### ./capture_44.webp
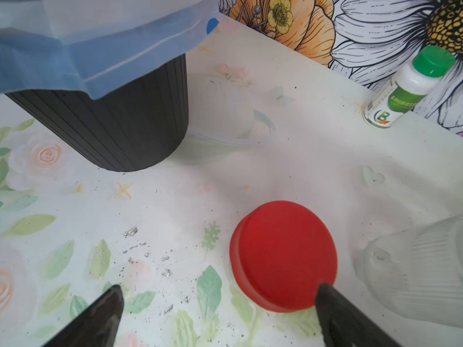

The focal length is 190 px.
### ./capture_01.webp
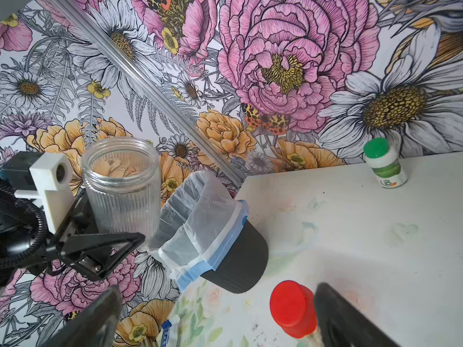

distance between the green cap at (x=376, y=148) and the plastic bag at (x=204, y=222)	36.5 centimeters
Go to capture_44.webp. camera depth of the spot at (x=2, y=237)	22.8 centimeters
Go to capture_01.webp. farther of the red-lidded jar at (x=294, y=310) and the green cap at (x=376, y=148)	The green cap
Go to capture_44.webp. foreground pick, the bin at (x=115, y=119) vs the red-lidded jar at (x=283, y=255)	The red-lidded jar
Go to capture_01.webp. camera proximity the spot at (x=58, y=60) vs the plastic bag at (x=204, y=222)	The plastic bag at (x=204, y=222)
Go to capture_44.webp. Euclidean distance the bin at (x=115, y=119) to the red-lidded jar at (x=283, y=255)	18.7 centimeters
